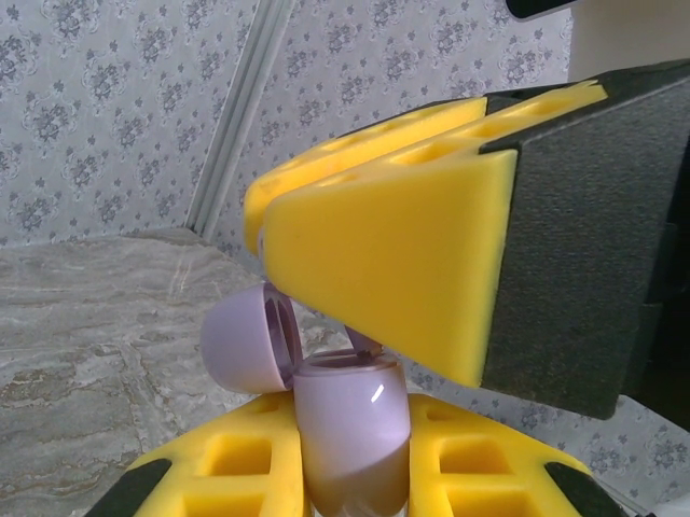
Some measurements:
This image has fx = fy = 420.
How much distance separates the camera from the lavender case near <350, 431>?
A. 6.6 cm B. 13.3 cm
A

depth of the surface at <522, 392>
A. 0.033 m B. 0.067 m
B

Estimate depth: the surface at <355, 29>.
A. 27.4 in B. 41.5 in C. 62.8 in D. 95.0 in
A

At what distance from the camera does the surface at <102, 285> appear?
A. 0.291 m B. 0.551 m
B

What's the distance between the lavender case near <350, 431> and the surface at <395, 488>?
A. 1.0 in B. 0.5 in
B

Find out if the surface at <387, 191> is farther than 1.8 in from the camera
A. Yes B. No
A

